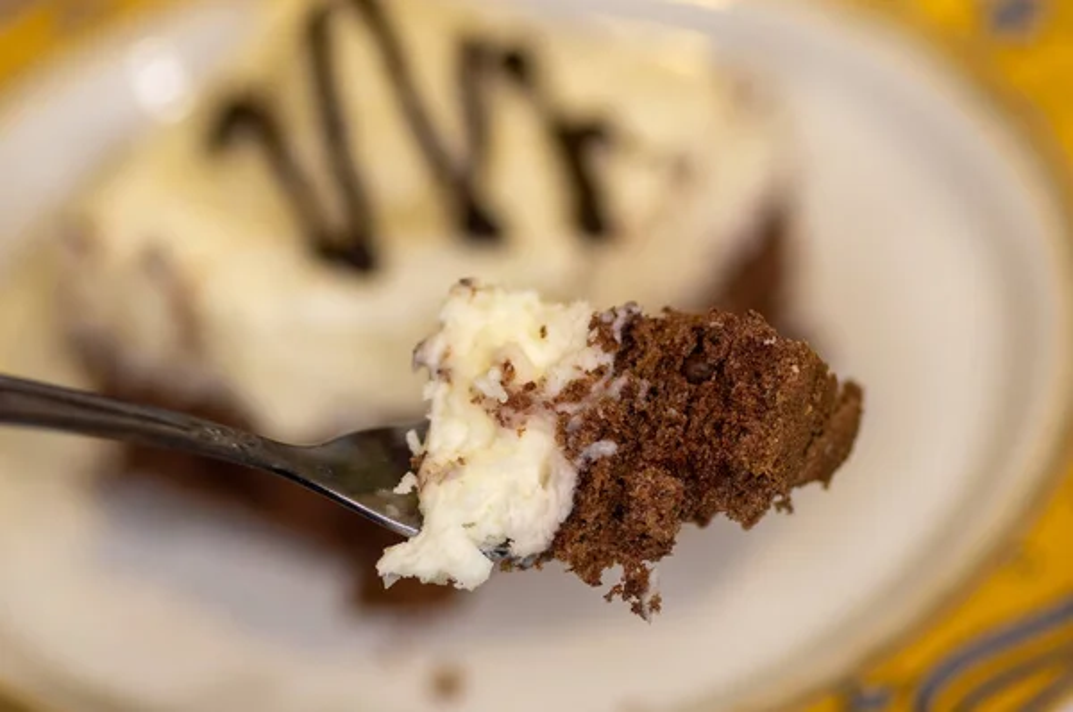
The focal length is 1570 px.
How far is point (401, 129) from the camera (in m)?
0.237
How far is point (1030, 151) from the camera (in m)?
0.235
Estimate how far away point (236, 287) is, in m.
0.230
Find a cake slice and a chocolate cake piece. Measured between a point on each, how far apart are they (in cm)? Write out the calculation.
Cake slice: pixel (607, 435), depth ≈ 16.1 cm
Chocolate cake piece: pixel (696, 437), depth ≈ 16.0 cm
Offset in the image plane ≈ 0.9 cm
Depth offset = 16.1 − 16.0 = 0.1 cm
Straight-line distance = √(offset in the image plane² + depth offset²) = √(0.9² + 0.1²) = 0.9 cm
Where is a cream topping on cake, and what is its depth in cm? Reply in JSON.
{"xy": [496, 432], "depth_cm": 16.1}
